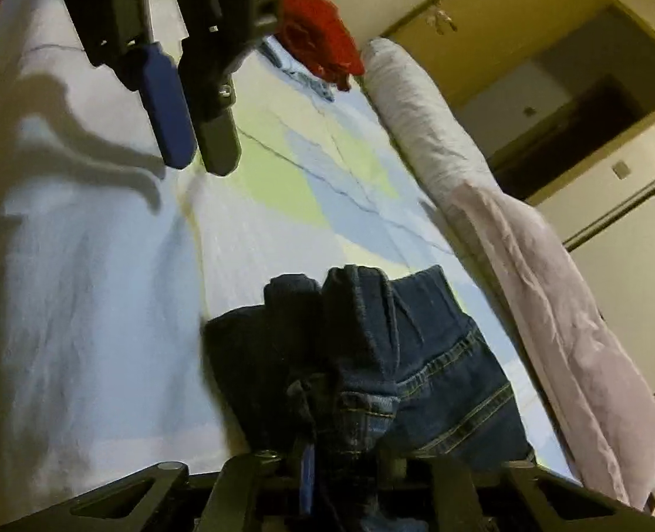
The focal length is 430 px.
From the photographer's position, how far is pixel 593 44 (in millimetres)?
2608

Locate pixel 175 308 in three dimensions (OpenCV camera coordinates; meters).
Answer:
(-0.059, 0.016, 0.166)

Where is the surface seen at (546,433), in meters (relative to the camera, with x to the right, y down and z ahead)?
(0.332, 0.244, 0.577)

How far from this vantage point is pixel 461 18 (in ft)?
6.47

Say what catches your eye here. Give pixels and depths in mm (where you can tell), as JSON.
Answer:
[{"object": "bed", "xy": [197, 159]}, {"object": "dark jeans", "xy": [376, 370], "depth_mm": 125}, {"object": "red garment", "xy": [317, 36], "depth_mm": 610}]

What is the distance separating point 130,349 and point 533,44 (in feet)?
9.58

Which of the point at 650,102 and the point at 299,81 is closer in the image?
the point at 299,81

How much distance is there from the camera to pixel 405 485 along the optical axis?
0.09 metres

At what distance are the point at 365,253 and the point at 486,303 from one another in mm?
399

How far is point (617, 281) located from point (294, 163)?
6.939ft

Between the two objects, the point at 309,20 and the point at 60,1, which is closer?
the point at 60,1

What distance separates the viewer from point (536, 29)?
2.18m

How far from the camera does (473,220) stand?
755mm

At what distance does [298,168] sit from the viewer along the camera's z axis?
1.285ft

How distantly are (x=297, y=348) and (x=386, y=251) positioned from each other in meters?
0.34

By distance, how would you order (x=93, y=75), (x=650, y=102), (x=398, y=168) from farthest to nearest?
(x=650, y=102) > (x=398, y=168) > (x=93, y=75)

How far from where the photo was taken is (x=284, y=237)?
0.28 meters

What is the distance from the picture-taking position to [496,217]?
0.73 m
